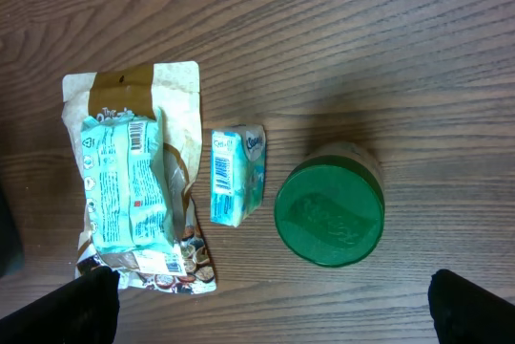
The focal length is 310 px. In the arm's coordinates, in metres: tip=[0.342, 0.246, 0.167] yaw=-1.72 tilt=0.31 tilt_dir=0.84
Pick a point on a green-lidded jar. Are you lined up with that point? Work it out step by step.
Green-lidded jar: pixel (329, 200)
Going straight down, the gripper lands at: (322, 192)
Offset right in the image ≈ 0.005 m
Offset up in the image ≈ -0.004 m
Image right, in the arm's axes = (cos(yaw), sin(yaw)) = (cos(-1.72), sin(-1.72)) = (-0.149, -0.989)
Image up, in the arm's axes = (-sin(yaw), cos(yaw)) = (0.989, -0.149)
Move = offset right × image right + offset up × image up = 0.005 × (-0.149, -0.989) + (-0.004) × (0.989, -0.149) = (-0.005, -0.004) m
Goal = tip + move = (0.342, 0.246) + (-0.005, -0.004) = (0.337, 0.242) m
Distance to move = √((-0.005)² + (-0.004)²) = 0.006 m
Lined up (within 0.02 m)? 0.006 < 0.02, so yes
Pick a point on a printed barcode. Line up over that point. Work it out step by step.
Printed barcode: pixel (136, 125)
Going straight down, the gripper lands at: (322, 192)
Offset right in the image ≈ -0.169 m
Offset up in the image ≈ 0.027 m
Image right, in the arm's axes = (cos(yaw), sin(yaw)) = (cos(-1.72), sin(-1.72)) = (-0.149, -0.989)
Image up, in the arm's axes = (-sin(yaw), cos(yaw)) = (0.989, -0.149)
Move = offset right × image right + offset up × image up = -0.169 × (-0.149, -0.989) + 0.027 × (0.989, -0.149) = (0.052, 0.163) m
Goal = tip + move = (0.342, 0.246) + (0.052, 0.163) = (0.394, 0.409) m
Distance to move = √(0.052² + 0.163²) = 0.171 m
Lined up before the move (within 0.02 m)? 0.171 ≥ 0.02, so no
